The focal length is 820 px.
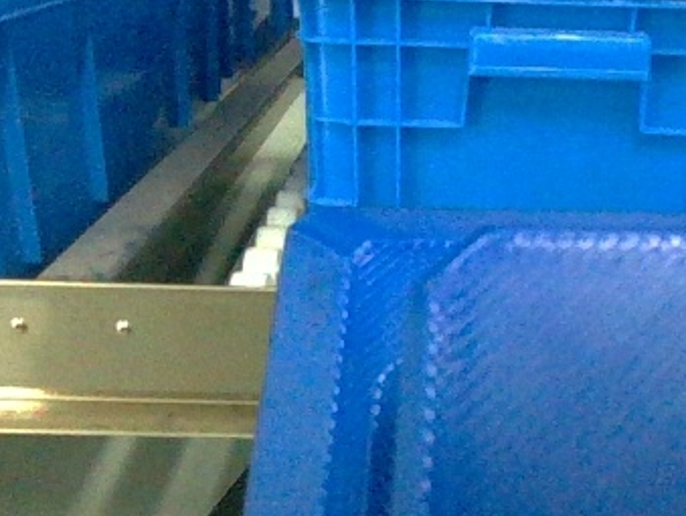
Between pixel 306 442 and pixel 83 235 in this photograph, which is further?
pixel 83 235

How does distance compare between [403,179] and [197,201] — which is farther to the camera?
[197,201]

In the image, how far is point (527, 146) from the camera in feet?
1.599

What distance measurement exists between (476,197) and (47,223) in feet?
0.859

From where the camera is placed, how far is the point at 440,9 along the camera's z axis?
0.454 meters

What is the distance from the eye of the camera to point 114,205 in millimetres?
617

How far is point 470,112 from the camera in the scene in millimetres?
482

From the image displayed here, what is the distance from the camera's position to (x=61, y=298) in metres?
0.470

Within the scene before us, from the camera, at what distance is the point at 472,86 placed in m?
0.473

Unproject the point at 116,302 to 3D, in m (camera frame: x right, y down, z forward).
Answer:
(-0.121, 0.024, 0.467)

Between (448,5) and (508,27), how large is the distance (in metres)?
0.037

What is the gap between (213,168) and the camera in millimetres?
652

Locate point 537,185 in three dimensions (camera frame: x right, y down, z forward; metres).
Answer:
(0.121, -0.045, 0.498)

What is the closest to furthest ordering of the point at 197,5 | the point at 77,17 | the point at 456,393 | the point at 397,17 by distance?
the point at 456,393, the point at 397,17, the point at 77,17, the point at 197,5

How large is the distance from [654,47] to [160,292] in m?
0.309

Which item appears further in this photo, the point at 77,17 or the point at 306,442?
the point at 77,17

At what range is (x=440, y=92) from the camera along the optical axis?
478mm

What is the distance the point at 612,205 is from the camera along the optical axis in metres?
0.497

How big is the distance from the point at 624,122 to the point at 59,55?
343mm

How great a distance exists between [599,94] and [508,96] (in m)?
0.054

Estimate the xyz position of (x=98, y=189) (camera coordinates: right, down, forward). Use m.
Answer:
(-0.166, -0.048, 0.590)

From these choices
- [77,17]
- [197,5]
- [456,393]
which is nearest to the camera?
[456,393]

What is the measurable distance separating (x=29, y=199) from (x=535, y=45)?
298 millimetres
